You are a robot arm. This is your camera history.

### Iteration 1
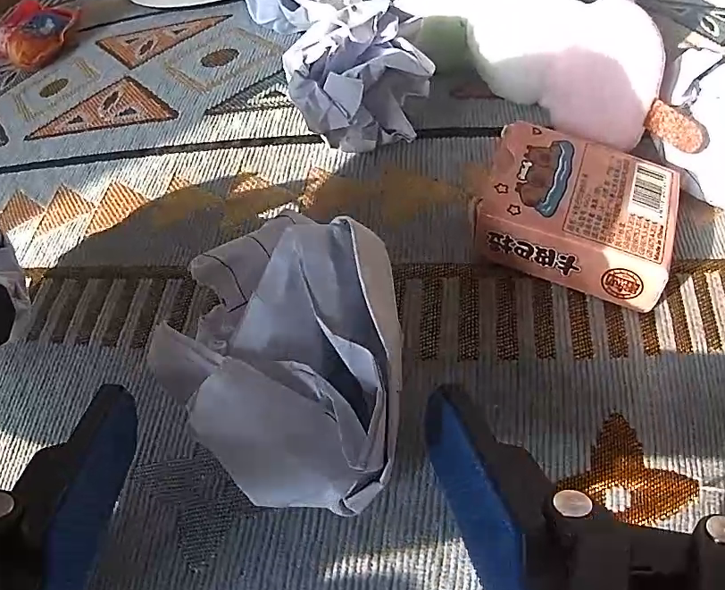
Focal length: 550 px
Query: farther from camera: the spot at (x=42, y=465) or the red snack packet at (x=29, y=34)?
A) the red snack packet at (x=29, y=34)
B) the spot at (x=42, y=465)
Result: A
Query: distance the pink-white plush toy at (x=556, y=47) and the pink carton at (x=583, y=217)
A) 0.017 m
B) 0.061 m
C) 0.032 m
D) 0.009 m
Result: B
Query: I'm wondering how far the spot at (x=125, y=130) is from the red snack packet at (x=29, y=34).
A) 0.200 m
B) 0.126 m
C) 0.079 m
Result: B
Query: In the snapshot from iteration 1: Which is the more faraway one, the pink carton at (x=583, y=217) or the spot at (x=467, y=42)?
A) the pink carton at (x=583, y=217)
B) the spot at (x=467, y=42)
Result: B

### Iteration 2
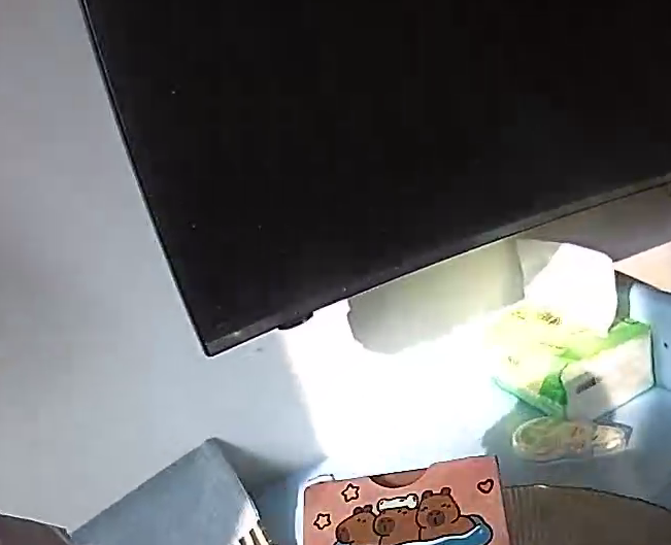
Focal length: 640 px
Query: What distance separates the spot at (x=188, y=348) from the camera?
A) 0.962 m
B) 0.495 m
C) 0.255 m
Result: B
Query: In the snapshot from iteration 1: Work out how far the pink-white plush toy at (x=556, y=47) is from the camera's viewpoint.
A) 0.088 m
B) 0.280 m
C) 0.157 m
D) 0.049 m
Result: C
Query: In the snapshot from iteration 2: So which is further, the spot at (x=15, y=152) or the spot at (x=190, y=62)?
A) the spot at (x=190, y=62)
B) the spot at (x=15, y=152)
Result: B
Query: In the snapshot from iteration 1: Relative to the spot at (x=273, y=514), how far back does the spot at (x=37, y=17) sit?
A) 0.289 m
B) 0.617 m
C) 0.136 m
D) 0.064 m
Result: C
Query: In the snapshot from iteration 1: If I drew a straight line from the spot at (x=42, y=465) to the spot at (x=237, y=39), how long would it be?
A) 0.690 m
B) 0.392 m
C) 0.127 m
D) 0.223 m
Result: D
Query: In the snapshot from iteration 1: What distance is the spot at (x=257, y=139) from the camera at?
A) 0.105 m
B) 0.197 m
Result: B
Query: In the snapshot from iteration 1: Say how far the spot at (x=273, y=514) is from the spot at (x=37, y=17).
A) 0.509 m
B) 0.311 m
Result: B
